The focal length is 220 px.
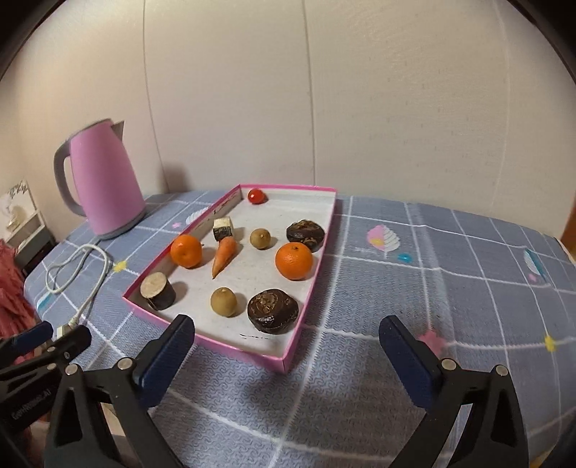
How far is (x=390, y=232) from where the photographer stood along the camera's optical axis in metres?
0.296

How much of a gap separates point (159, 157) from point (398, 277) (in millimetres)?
578

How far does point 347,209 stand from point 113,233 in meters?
0.453

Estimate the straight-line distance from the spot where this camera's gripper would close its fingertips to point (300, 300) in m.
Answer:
0.086

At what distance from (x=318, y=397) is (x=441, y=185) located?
408 millimetres

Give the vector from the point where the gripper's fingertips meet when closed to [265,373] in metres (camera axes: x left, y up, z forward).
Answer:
(0.018, -0.061, 0.027)

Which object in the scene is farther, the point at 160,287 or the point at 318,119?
the point at 318,119

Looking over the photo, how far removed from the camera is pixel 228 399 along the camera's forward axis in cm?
13.8

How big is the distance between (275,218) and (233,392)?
0.843ft

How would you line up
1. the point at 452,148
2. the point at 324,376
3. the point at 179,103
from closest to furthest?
the point at 324,376
the point at 452,148
the point at 179,103

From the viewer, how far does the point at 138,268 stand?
27.2cm

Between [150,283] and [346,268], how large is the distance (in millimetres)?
219

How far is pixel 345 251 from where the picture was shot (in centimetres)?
27.0

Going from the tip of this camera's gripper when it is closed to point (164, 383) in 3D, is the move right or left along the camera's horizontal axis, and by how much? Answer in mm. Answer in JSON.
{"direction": "left", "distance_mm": 49}

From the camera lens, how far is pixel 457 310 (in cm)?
17.6

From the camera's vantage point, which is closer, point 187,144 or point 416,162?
point 416,162

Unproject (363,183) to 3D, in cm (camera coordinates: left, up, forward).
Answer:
(-14.6, 12.6, 38.6)

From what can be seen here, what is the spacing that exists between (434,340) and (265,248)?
0.223 meters

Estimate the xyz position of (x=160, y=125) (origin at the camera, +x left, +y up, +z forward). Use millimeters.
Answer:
(302, 302, 407)

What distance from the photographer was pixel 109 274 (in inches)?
10.41

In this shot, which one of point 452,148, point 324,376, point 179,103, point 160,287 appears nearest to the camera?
point 324,376

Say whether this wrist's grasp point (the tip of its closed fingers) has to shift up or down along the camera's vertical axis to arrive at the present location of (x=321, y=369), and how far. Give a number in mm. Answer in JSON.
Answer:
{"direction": "down", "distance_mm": 58}

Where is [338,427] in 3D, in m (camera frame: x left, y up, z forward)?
(-0.037, -0.124, 0.116)

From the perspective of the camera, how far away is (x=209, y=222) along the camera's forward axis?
0.331 m

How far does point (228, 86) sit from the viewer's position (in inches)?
13.01

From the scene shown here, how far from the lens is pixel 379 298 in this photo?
20.6cm
